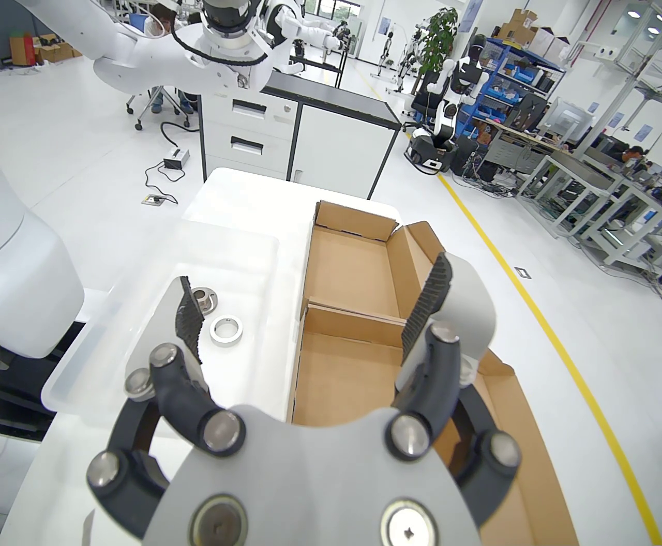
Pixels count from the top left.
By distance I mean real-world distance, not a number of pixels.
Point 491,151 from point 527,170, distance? Around 0.78 m
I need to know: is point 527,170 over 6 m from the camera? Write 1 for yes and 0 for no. 0
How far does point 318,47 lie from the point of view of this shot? Around 1.83 m
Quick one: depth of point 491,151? Around 3.55 m
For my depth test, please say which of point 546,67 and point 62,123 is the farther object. Point 546,67
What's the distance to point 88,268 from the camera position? Around 1.31 m
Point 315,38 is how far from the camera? Around 1.79 m
